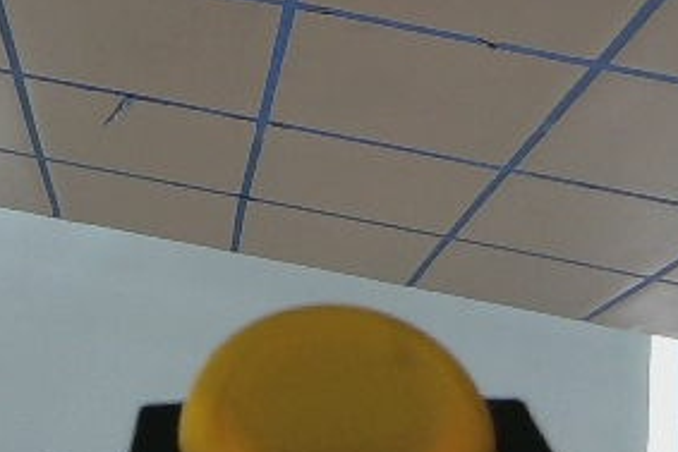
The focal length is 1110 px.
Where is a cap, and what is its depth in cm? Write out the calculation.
Location: (336, 436)
Endpoints: (180, 449), (494, 449)
Size in pixels = 494 - 180 = 314 px
True size ~ 4.0 cm
Depth = focal length * true size / size in pixels = 1110 * 4.0 / 314 = 14.1 cm
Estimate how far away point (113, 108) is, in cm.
110.8
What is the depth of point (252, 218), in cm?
135.9
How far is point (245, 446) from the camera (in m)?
0.141
